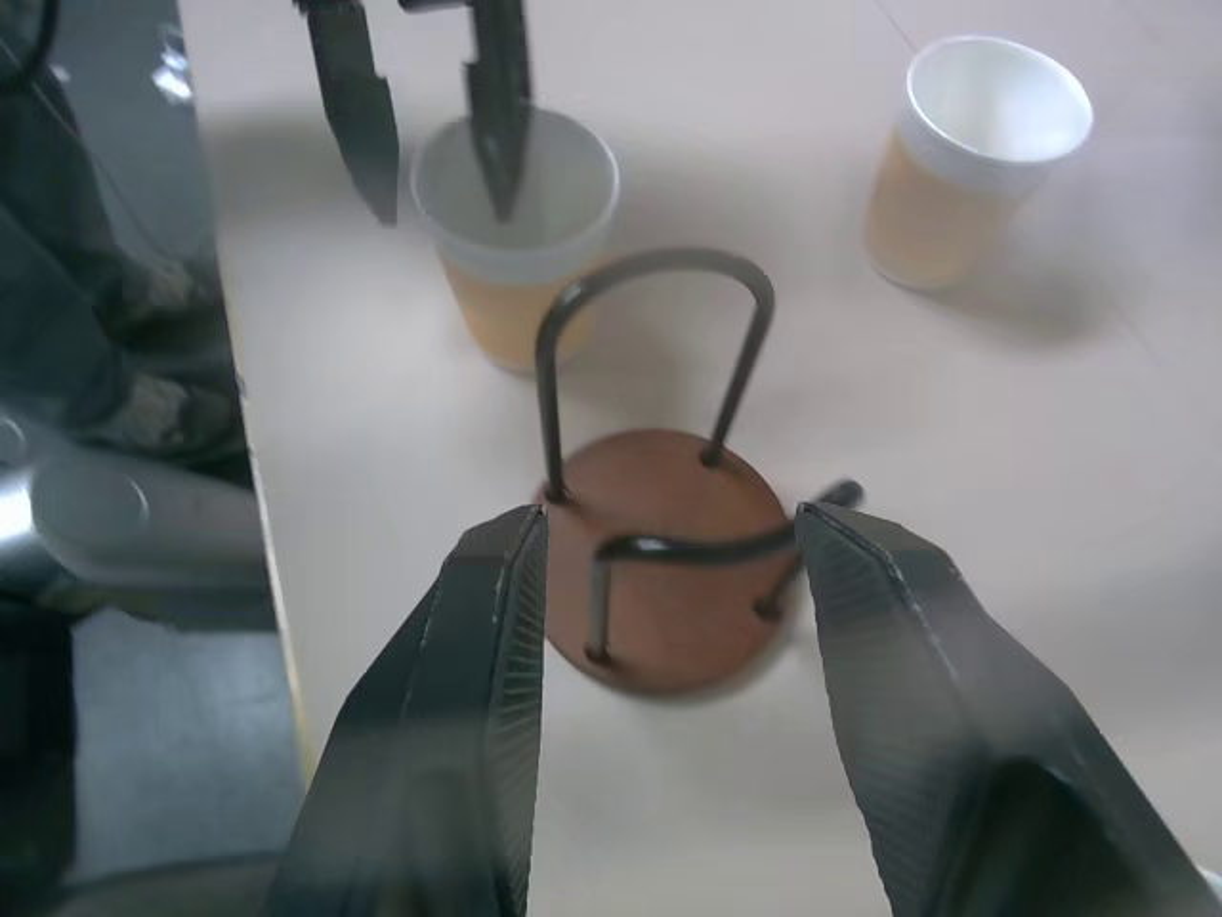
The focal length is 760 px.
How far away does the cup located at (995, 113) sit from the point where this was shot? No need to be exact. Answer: 32 centimeters.
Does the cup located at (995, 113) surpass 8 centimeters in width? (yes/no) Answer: No.
